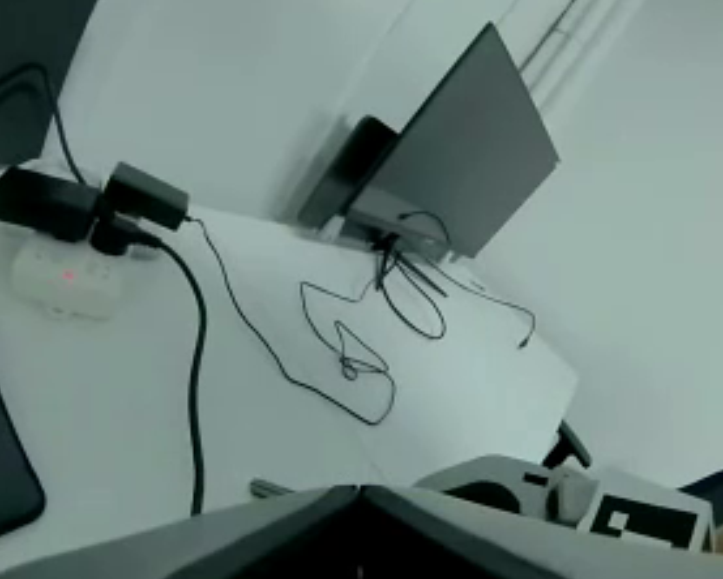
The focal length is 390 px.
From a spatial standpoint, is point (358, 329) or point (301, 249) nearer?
point (358, 329)

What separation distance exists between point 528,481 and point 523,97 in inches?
26.45

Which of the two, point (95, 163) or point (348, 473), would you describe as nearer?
point (348, 473)

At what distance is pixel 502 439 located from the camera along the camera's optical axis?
1.883 ft

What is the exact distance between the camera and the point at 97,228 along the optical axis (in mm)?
318

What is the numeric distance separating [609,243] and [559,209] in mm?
209

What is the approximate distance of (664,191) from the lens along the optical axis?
112.1cm

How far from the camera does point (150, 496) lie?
216 millimetres

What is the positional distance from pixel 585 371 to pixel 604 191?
24.81 inches

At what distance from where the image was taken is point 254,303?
467 mm

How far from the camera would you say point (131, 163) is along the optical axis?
53.9 cm

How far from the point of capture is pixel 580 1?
3.135 feet

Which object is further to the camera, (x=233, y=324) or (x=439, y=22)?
(x=439, y=22)

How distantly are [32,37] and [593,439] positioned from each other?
1.69 meters

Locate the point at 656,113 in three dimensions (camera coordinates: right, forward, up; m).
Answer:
(1.006, 1.112, 0.608)

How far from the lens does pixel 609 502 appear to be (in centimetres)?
17.1

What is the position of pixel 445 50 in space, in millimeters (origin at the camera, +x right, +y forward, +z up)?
(191, 819, 547)

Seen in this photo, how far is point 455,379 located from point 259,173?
0.52 metres

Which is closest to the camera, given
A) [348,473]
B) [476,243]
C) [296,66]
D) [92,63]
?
[348,473]

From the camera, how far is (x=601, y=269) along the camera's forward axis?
1241 millimetres

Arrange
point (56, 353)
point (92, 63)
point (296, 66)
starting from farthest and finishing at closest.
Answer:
point (296, 66) > point (92, 63) > point (56, 353)

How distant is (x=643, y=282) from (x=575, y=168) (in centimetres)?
46.0

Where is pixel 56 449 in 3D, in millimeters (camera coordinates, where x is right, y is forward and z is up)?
(-190, 198, -99)
